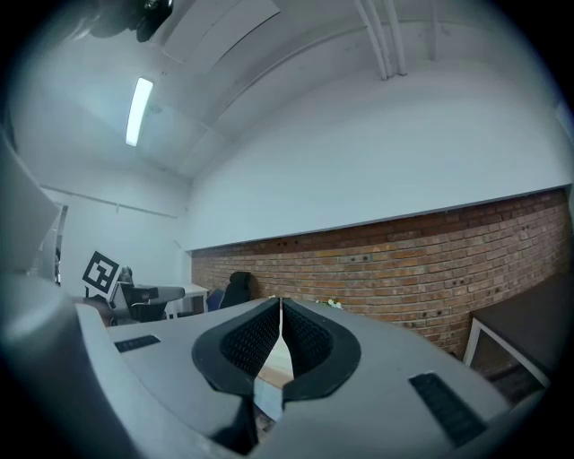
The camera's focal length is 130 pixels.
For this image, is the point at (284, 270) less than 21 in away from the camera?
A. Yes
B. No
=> B
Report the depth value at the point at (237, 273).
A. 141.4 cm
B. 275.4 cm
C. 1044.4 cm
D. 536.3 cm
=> A
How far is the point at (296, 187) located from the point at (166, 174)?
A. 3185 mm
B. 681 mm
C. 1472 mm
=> A
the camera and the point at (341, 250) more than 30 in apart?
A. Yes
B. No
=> A
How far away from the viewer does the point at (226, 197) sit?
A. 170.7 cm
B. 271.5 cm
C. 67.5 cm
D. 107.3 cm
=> A
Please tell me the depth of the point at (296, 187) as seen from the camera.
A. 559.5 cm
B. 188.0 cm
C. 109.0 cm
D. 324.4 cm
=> C
